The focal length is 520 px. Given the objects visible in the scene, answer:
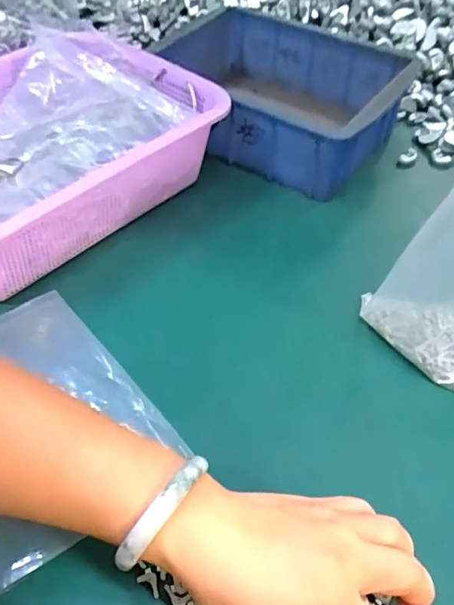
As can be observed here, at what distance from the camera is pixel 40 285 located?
44.4 centimetres

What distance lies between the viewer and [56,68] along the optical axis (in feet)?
1.670

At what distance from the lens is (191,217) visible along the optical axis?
53.2 centimetres

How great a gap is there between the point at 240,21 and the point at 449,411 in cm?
50.0

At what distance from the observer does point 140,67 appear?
553 mm

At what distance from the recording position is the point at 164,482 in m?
0.231

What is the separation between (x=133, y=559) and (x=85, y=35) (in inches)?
20.00

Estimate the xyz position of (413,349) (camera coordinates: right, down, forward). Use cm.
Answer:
(14.2, 4.0, 39.7)

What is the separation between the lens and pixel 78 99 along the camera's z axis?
510 millimetres

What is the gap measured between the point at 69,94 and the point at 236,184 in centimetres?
17.4

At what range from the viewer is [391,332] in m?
0.408

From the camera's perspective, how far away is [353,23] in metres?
0.697

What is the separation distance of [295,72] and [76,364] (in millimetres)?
453

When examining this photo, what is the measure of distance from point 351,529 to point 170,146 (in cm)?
34.1

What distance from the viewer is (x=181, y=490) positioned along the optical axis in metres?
0.230

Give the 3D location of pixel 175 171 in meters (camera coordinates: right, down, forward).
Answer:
(-0.047, -0.110, 0.504)

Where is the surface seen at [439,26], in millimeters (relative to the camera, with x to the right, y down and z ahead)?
(240, -298, 673)
